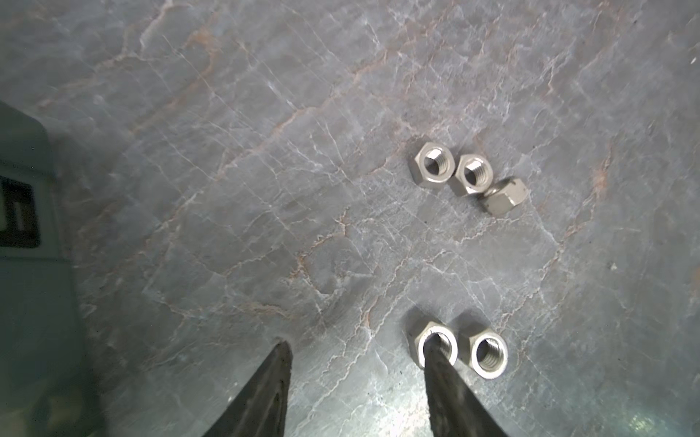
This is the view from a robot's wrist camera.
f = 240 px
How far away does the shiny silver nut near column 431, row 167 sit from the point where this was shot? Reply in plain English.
The z-distance from the camera to the shiny silver nut near column 431, row 167 is 16 centimeters.
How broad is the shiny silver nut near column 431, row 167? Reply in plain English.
From the image, the width of the shiny silver nut near column 431, row 167 is estimated at 3 centimeters.
